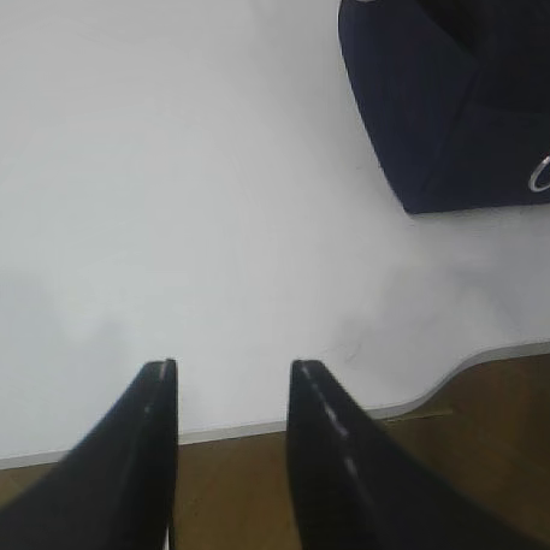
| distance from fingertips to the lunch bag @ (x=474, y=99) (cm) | 24 |
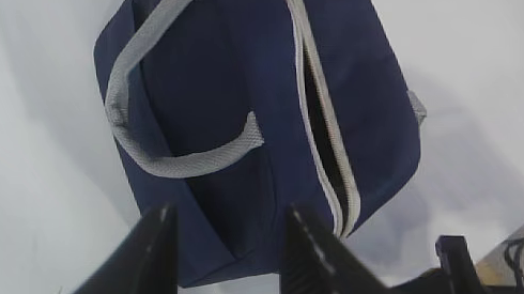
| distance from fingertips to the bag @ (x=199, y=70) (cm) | 23 |
